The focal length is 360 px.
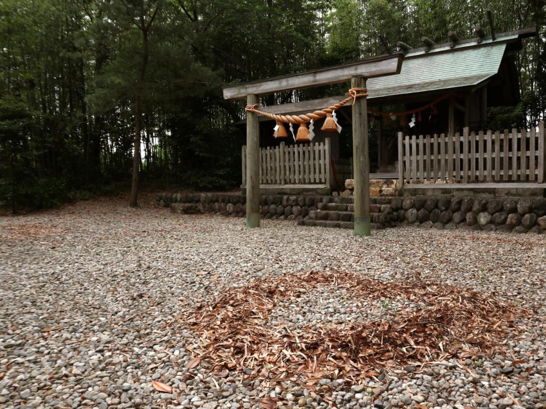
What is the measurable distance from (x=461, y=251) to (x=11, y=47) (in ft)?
38.9

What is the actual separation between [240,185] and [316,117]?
24.9ft

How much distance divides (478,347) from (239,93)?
596cm

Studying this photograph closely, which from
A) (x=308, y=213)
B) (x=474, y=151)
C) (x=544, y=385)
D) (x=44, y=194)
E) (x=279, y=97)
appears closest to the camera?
(x=544, y=385)

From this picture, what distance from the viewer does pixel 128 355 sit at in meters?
2.07

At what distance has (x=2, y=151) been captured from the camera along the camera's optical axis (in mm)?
8336

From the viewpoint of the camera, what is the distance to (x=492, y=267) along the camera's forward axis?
3689 millimetres

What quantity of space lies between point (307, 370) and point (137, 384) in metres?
0.88

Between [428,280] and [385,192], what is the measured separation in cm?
404

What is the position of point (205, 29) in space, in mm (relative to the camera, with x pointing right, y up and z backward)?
(-2270, 5878, -11961)

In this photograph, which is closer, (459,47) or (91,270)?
(91,270)

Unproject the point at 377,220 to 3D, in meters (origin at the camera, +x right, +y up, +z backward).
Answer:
(1.84, -0.29, -6.29)

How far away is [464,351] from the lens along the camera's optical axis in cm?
205

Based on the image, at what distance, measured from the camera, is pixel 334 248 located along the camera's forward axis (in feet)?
15.3

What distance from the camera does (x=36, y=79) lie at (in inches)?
422

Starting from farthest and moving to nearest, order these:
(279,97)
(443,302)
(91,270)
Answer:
(279,97) → (91,270) → (443,302)

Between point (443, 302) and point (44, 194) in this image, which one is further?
point (44, 194)

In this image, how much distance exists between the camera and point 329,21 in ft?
57.2

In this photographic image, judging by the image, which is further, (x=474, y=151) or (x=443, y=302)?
(x=474, y=151)

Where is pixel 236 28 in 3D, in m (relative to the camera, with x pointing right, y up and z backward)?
(-1.26, 6.15, -12.42)

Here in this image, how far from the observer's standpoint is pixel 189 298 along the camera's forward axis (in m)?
2.91

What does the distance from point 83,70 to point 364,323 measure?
13.0 meters

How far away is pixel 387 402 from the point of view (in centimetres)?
166
